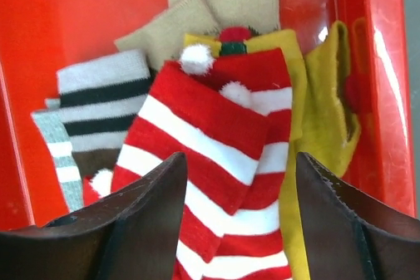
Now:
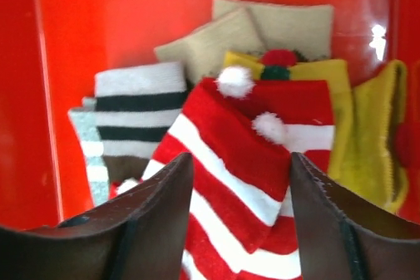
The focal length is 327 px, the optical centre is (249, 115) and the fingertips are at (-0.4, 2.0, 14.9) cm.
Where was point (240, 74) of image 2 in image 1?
[202, 49]
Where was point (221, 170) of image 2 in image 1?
[197, 141]
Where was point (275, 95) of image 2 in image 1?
[236, 66]
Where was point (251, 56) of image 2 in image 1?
[209, 36]
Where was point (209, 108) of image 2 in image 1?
[179, 83]
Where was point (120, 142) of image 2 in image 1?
[89, 136]
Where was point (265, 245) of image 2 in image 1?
[244, 204]
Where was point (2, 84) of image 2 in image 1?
out of view
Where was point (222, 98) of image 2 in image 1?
[187, 76]
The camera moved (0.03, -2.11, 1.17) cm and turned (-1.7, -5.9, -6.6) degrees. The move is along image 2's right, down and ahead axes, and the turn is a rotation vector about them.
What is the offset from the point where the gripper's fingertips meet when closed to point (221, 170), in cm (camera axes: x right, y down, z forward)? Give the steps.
In image 1: (197, 141)
Lens distortion: small
Corrected for the turn = (197, 141) rotated by (1.7, 5.9, 6.6) degrees = (229, 127)
Disparity in y = 127 - 170 = -43 px
Pixels from centre = 127 - 115 = 12 px
Depth = (focal length * move down - pixels from centre * move ahead) / disparity = (327 * (-2.11) - 12 * 1.17) / (-43) = (-689.97 - 14.04) / (-43) = -704.01 / (-43) = 16.4 cm
Right of the camera = (x - centre x) * depth / focal length = (221 - 249) * 16.4 / 327 = -1.4 cm
Down from the camera = (y - centre y) * depth / focal length = (170 - 115) * 16.4 / 327 = 2.8 cm
From the fingertips = (right, down, depth) - fingertips = (-1.4, 2.8, 16.4) - (-0.4, 2.0, 14.9) = (-1.0, 0.8, 1.5) cm
Between the fingers? maybe
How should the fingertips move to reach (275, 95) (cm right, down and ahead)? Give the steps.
In image 1: (236, 66)
Lens distortion: small
Corrected for the turn = (236, 66) rotated by (1.7, 5.9, 6.6) degrees = (276, 57)
Disparity in y = 57 - 95 = -38 px
Pixels from centre = 57 - 115 = -58 px
Depth = (focal length * move down - pixels from centre * move ahead) / disparity = (327 * (-2.11) - (-58) * 1.17) / (-38) = (-689.97 - (-67.86)) / (-38) = -622.11 / (-38) = 16.4 cm
Right of the camera = (x - centre x) * depth / focal length = (275 - 249) * 16.4 / 327 = 1.3 cm
Down from the camera = (y - centre y) * depth / focal length = (95 - 115) * 16.4 / 327 = -1.0 cm
From the fingertips = (right, down, depth) - fingertips = (1.3, -1.0, 16.4) - (-0.4, 2.0, 14.9) = (1.7, -3.0, 1.5) cm
Between the fingers? no
